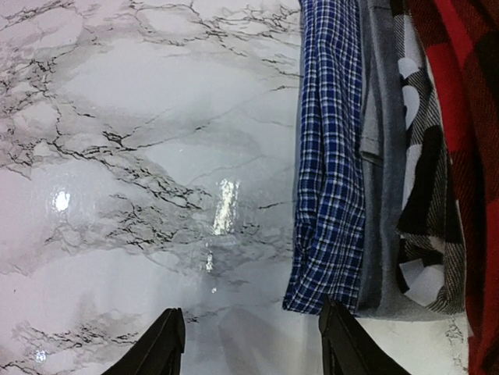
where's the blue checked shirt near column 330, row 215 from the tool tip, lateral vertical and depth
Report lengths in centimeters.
Right by 3.3 cm, up by 3.2 cm, forward by 2.5 cm.

